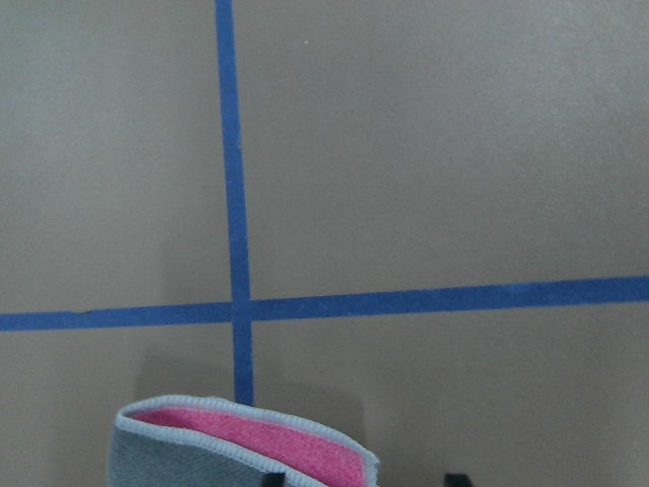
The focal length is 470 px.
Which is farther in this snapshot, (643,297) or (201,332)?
(201,332)

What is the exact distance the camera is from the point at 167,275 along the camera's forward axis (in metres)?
0.242

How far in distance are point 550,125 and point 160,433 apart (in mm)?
208

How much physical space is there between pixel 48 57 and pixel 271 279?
0.652 ft

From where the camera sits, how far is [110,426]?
24.2 cm

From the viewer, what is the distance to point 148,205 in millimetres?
250

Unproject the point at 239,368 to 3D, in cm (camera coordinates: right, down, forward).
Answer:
(-4.1, 6.1, 22.5)

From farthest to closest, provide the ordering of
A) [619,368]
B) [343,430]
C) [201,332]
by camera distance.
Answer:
[201,332], [343,430], [619,368]

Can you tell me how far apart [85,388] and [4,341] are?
6.3cm

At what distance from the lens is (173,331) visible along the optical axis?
0.237 meters

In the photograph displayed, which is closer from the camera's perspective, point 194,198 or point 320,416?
point 320,416

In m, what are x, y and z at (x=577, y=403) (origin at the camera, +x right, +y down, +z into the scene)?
(0.100, 0.064, 0.185)

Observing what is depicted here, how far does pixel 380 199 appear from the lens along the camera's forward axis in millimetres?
215

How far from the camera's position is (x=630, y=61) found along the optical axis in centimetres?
19.2

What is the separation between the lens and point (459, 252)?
0.203m

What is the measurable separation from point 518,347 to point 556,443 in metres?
0.039

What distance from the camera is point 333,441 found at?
188mm

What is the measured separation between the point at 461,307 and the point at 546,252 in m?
0.041

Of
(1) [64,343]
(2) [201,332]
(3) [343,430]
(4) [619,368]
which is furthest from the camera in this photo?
(1) [64,343]

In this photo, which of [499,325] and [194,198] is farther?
[194,198]

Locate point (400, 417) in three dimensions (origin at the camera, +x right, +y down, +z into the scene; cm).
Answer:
(3.3, 7.6, 20.2)

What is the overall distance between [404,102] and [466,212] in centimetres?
5.9

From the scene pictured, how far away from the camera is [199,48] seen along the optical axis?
251 mm
